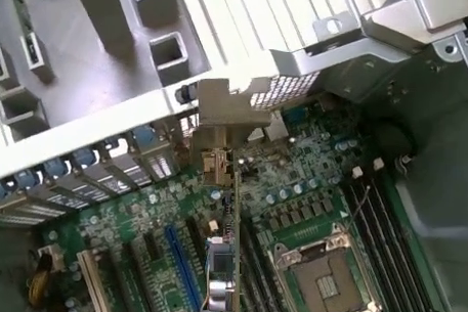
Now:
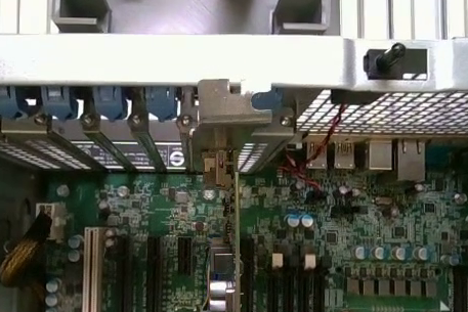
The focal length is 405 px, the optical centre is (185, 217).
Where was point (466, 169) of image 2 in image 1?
[320, 115]
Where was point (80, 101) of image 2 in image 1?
[39, 172]
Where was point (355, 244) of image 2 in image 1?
[266, 195]
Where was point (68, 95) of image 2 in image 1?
[30, 172]
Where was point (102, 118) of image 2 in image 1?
[55, 177]
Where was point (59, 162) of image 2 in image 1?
[43, 215]
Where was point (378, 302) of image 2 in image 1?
[297, 228]
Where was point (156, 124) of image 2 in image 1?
[87, 169]
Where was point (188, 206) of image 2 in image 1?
[142, 212]
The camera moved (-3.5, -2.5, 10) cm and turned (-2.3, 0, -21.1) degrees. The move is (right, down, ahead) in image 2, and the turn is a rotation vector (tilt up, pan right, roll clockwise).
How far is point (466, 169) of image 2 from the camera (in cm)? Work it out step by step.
In image 1: (320, 115)
Lens distortion: small
Without the rotation = (320, 115) rotated by (2.3, 0, 21.1) degrees = (352, 154)
Shift in x = 352 - 466 = -114 px
Pixels from centre = 352 - 185 = 167 px
Depth = (focal length · move right - pixels from centre · move ahead) / shift = (405 · (-3.5) - 167 · 10) / (-114) = (-1417.5 - 1670) / (-114) = -3087.5 / (-114) = 27.1 cm
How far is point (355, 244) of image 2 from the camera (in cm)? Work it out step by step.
In image 1: (266, 195)
Lens distortion: small
Without the rotation = (266, 195) rotated by (2.3, 0, 21.1) degrees = (272, 210)
Shift in x = 272 - 355 = -83 px
Pixels from centre = 272 - 185 = 87 px
Depth = (focal length · move right - pixels from centre · move ahead) / shift = (405 · (-3.5) - 87 · 10) / (-83) = (-1417.5 - 870) / (-83) = -2287.5 / (-83) = 27.6 cm
